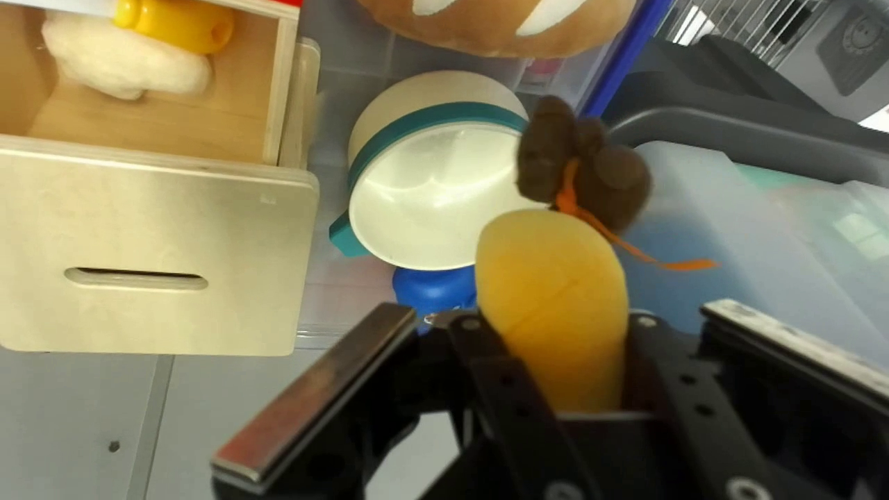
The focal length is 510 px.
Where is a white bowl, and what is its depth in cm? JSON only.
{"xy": [424, 202], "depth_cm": 36.2}
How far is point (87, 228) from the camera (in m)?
0.209
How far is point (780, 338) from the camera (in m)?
0.114
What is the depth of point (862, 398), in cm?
9.7
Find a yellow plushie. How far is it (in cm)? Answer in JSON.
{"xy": [552, 277], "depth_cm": 13.4}
